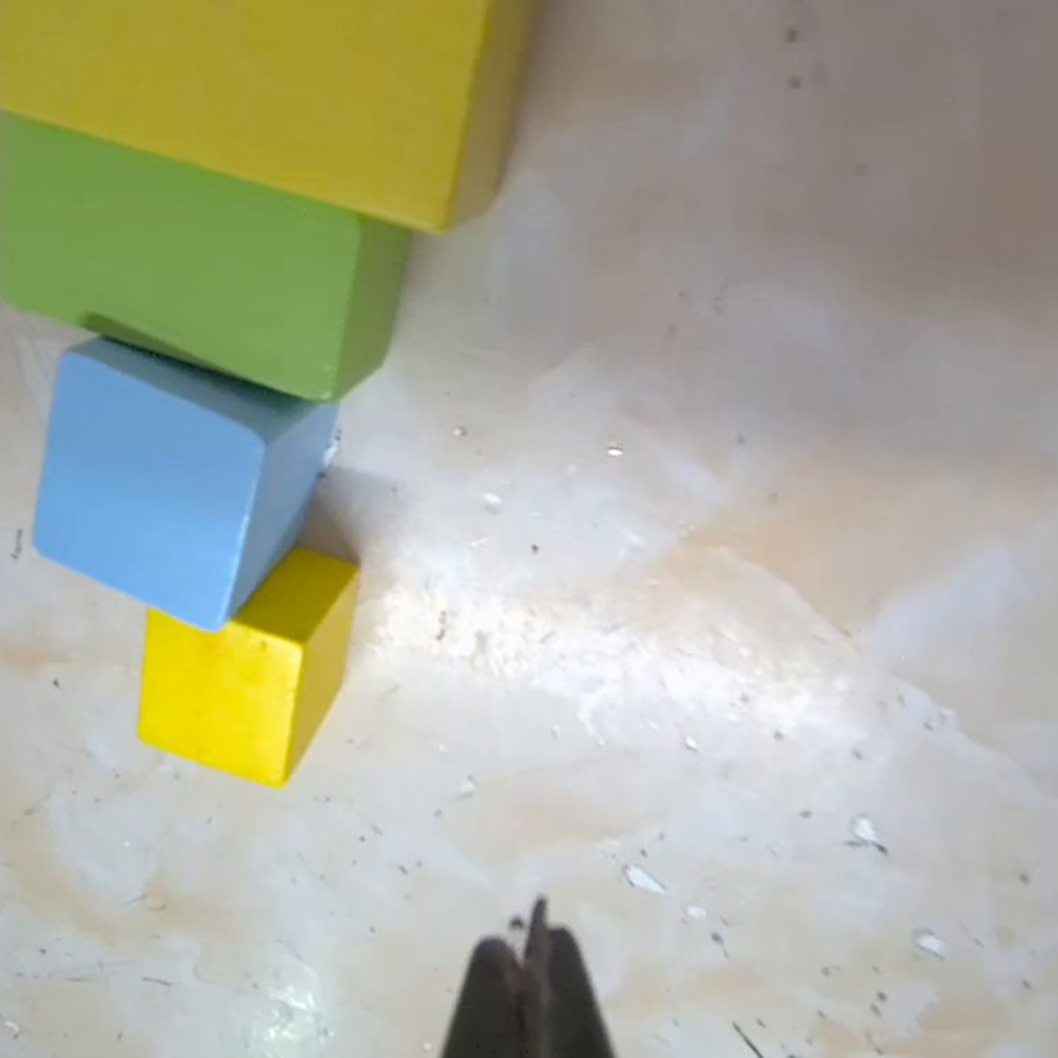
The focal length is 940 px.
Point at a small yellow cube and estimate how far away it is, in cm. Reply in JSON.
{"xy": [239, 686], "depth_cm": 14.1}
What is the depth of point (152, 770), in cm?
18.1
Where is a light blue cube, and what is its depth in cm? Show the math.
Location: (184, 460)
Edges: (138, 600), (205, 370)
Size in the image = √((205 − 138)² + (600 − 370)²) = 240 px
Physical size ≈ 3.3 cm
Depth = focal length × physical size ÷ size in the image = 940 × 3.3 ÷ 240 = 12.9 cm
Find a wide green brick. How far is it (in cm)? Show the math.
Location: (231, 274)
Edges: (157, 351), (210, 171)
Size in the image = √((210 − 157)² + (351 − 171)²) = 188 px
Physical size ≈ 2.4 cm
Depth = focal length × physical size ÷ size in the image = 940 × 2.4 ÷ 188 = 12.0 cm
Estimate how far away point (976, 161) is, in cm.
12.7
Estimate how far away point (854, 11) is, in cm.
12.5
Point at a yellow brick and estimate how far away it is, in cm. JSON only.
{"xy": [267, 38], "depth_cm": 11.0}
